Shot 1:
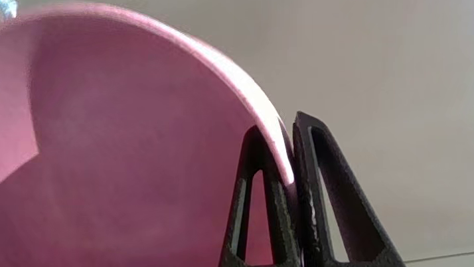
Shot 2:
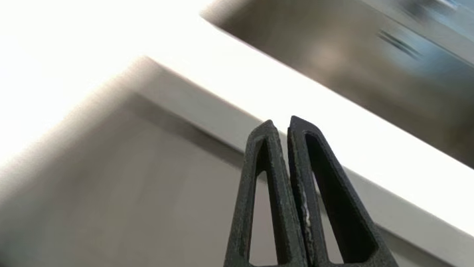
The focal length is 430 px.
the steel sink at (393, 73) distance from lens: 0.815 m
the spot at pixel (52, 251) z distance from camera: 0.488 m
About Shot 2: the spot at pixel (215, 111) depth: 0.390 m
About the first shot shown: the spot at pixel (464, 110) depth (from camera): 0.259 m
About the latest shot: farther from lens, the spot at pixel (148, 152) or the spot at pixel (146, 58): the spot at pixel (148, 152)
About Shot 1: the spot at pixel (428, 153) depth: 0.278 m
